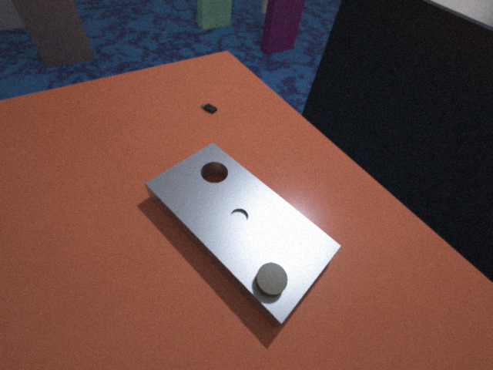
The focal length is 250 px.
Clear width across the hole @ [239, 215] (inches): 0.7 inches
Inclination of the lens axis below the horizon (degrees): 53°
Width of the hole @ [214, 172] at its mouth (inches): 1.2 inches
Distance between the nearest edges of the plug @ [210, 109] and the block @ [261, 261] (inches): 3.3 inches
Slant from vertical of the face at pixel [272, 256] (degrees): 90°
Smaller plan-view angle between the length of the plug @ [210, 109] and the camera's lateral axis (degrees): 33°
